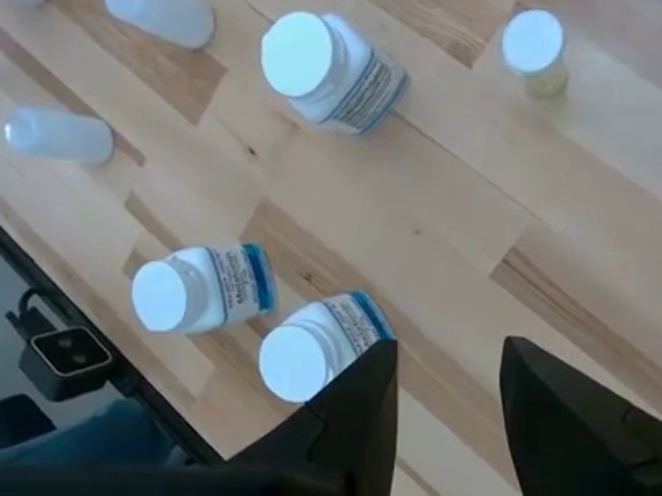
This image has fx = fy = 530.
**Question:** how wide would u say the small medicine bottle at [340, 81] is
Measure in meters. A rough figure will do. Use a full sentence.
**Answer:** The estimated width of the small medicine bottle at [340, 81] is 0.05 meters.

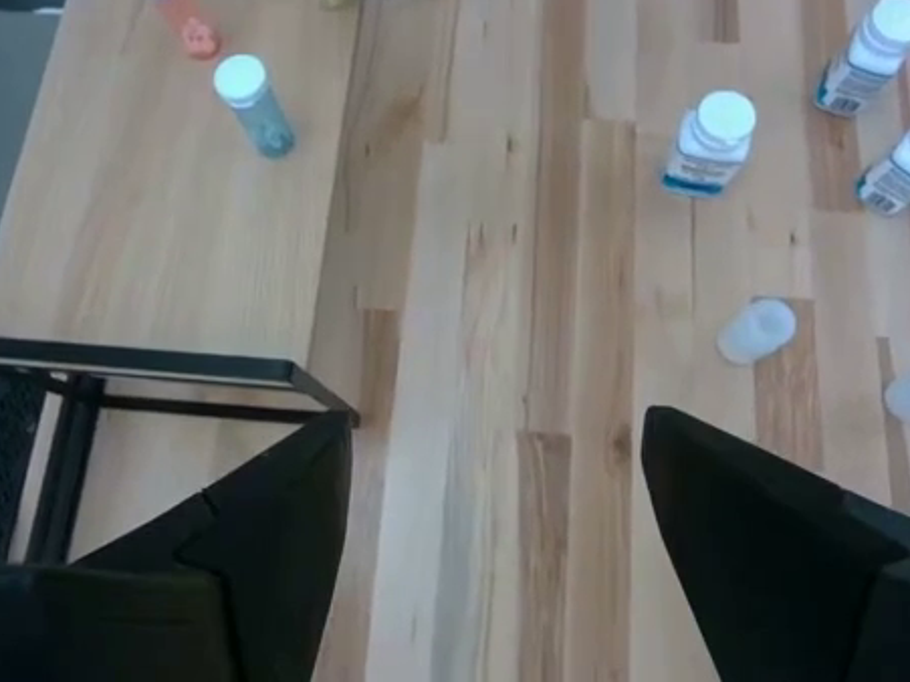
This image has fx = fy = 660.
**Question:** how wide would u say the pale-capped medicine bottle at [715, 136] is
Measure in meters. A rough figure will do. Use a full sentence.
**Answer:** The estimated width of the pale-capped medicine bottle at [715, 136] is 0.05 meters.

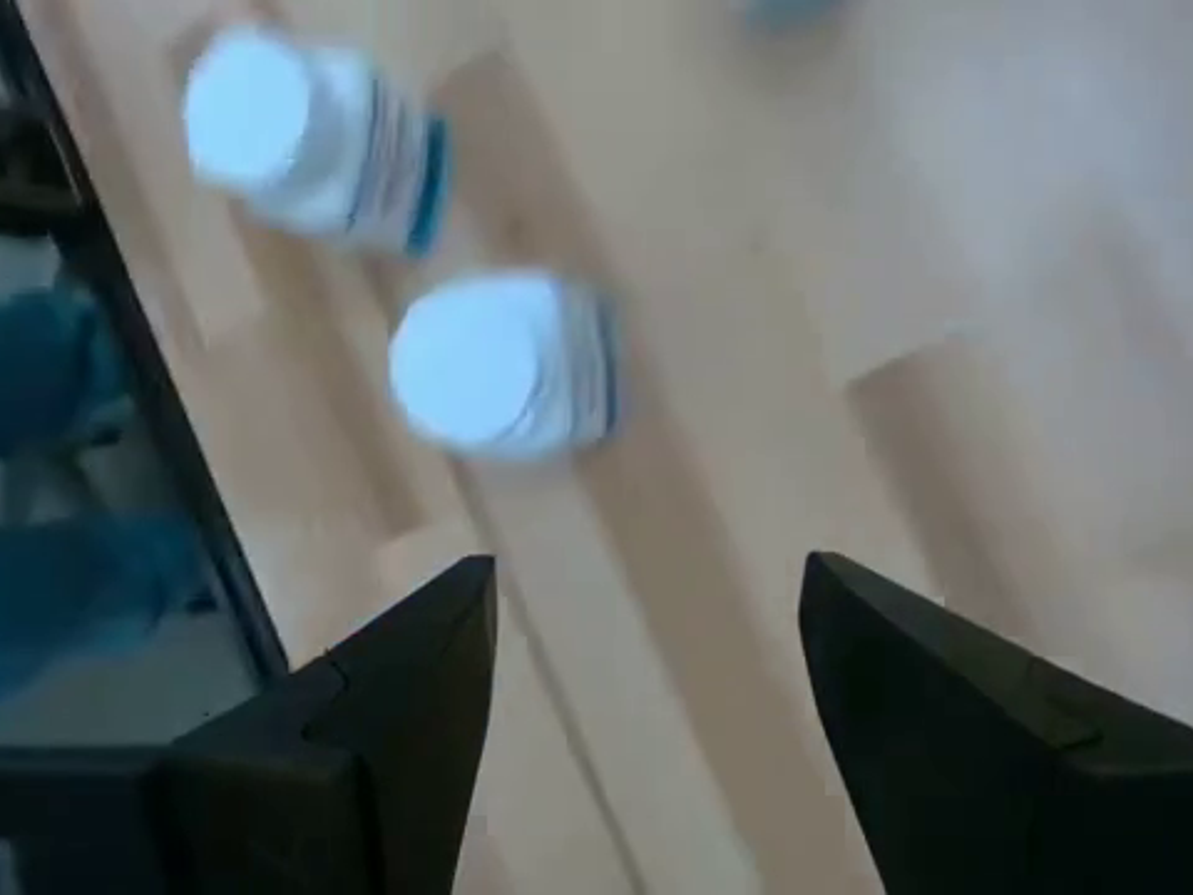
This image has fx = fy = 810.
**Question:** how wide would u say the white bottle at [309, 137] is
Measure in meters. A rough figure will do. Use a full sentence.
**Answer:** The estimated width of the white bottle at [309, 137] is 0.05 meters.

